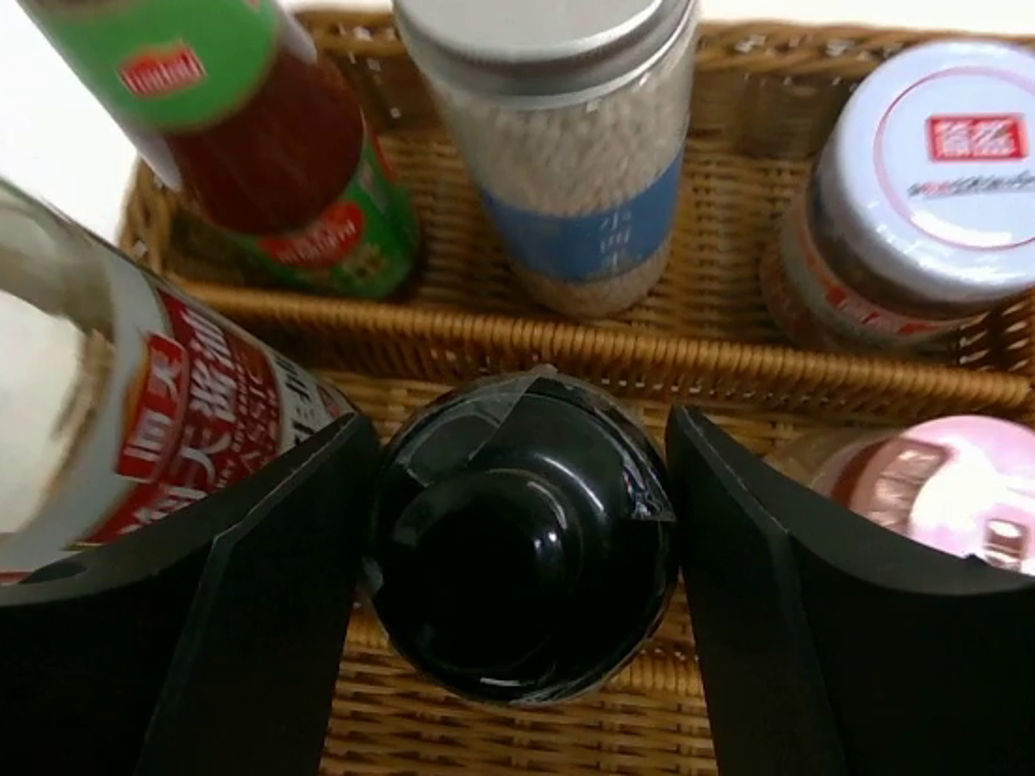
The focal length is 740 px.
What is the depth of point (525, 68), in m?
0.123
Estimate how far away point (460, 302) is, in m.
0.270
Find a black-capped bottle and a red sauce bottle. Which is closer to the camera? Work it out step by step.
Black-capped bottle: at (520, 533), depth ≈ 10.2 cm
Red sauce bottle: at (261, 120), depth ≈ 15.7 cm
Depths: 10.2 < 15.7
Answer: black-capped bottle
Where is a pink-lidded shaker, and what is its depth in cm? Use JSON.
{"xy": [964, 495], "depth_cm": 13.3}
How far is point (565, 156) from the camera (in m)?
0.149
